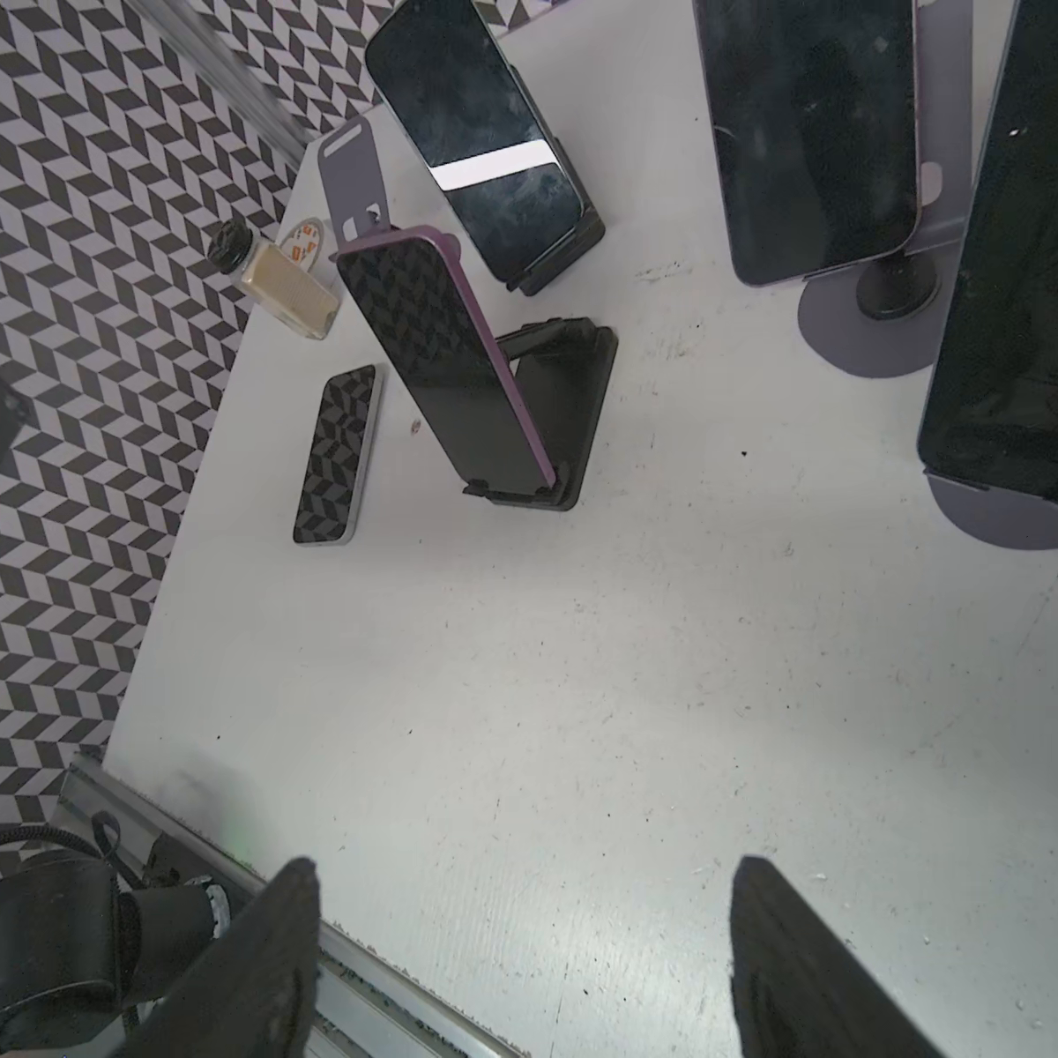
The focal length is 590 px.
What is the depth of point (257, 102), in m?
0.691
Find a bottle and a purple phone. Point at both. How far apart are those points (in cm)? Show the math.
Bottle: at (243, 255), depth ≈ 50.7 cm
Purple phone: at (402, 273), depth ≈ 26.7 cm
Offset across the image ≈ 21.4 cm
Depth offset = 50.7 − 26.7 = 24.0 cm
Distance = √(offset across the image² + depth offset²) = √(21.4² + 24.0²) = 32.2 cm
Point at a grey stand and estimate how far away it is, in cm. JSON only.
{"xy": [867, 346], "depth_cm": 28.2}
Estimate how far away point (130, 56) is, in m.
0.613
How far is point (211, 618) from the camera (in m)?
0.551
